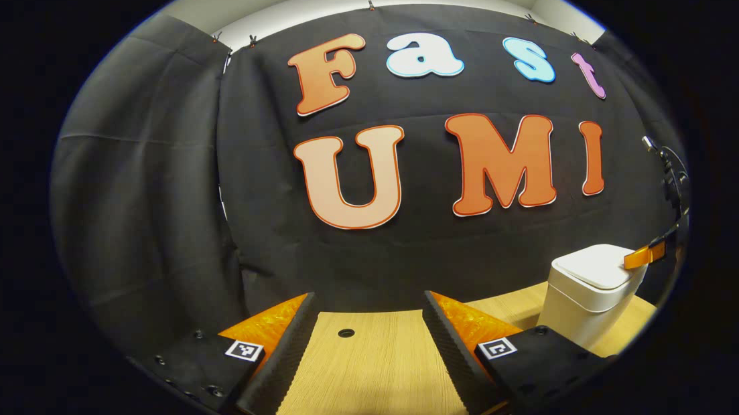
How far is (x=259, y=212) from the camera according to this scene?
0.638 meters

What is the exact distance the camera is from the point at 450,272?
0.600 metres

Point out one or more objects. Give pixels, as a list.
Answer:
- white desktop bin (588, 296)
- wooden table (374, 373)

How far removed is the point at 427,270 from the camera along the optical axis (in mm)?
612

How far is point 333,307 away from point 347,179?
1.722ft

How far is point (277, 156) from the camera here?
0.640 metres

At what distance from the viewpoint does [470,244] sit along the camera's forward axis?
1.855ft

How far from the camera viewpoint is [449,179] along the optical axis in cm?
53.2

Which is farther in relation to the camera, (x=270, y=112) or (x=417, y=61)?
(x=270, y=112)

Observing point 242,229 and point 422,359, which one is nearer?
point 422,359

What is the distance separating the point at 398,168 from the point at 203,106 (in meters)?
0.748

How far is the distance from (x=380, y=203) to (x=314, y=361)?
1.839ft

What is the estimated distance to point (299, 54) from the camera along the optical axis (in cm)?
54.4

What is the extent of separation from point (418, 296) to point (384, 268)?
6.67 inches

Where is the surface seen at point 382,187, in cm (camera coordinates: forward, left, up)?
(57.4, -3.4, 6.2)

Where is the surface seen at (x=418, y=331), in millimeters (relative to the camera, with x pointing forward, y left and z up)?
(553, -153, -441)

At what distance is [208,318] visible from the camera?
17.19 inches
